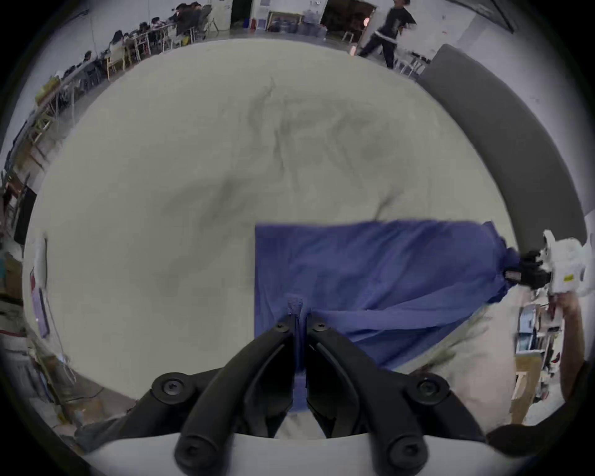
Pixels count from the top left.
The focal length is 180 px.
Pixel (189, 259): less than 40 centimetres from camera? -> yes
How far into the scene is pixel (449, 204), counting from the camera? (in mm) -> 298
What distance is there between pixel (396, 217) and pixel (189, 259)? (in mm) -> 299
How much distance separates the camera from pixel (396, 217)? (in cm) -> 25.6
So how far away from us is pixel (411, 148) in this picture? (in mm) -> 335
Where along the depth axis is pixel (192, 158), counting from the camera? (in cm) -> 21.6
